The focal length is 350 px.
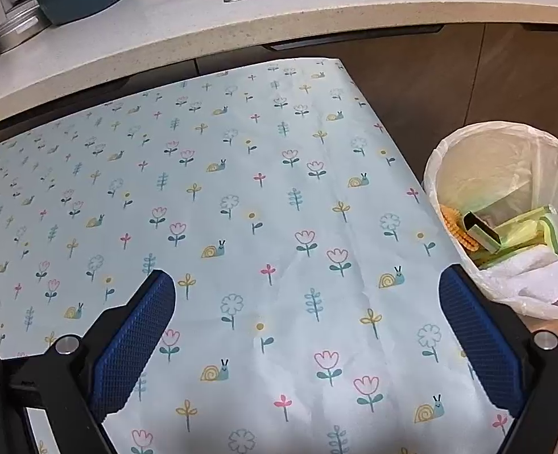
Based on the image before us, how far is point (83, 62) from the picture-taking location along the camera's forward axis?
42.1cm

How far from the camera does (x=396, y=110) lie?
59.7 centimetres

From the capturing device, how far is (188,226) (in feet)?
0.968

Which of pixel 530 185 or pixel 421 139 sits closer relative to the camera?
pixel 530 185

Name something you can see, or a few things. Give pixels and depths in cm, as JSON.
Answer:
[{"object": "flower-print tablecloth", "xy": [218, 211], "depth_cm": 30.0}, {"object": "stone counter", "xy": [190, 11], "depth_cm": 47.9}]

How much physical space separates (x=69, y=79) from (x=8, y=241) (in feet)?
0.865

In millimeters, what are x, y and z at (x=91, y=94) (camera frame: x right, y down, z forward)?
(-296, -190, 458)

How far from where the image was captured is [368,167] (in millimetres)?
306

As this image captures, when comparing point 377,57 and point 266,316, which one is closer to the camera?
point 266,316

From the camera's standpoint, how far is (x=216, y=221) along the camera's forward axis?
0.294 meters

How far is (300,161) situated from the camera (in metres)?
0.323

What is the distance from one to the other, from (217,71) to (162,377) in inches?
16.82

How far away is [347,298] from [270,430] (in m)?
0.104

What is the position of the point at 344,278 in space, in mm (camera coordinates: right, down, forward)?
(46, 37, 245)

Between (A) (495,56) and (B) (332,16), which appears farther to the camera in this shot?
(A) (495,56)

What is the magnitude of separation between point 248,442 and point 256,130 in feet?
0.964

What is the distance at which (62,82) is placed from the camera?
42.9cm

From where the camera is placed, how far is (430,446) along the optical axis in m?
0.166
